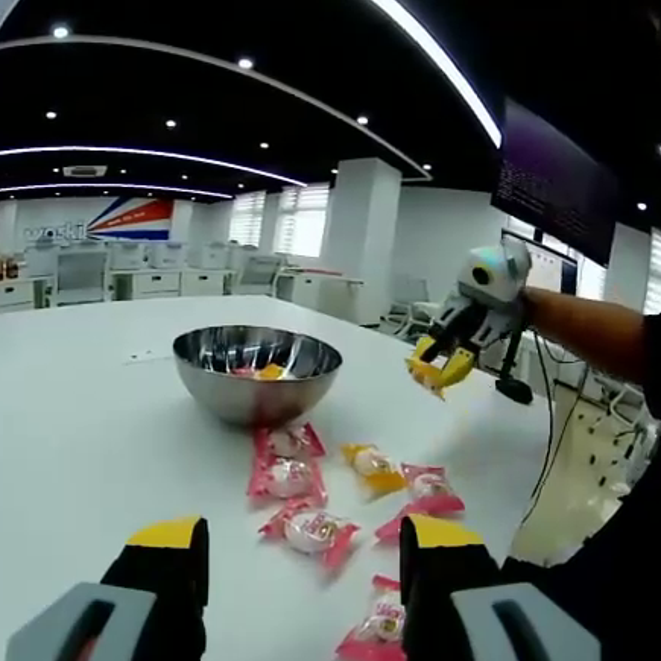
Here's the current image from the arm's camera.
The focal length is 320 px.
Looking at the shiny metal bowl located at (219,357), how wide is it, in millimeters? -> Probably around 159 mm.
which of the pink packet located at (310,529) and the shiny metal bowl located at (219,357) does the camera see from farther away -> It would be the shiny metal bowl.
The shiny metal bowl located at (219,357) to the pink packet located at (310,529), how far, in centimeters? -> Estimated: 27.3 cm.
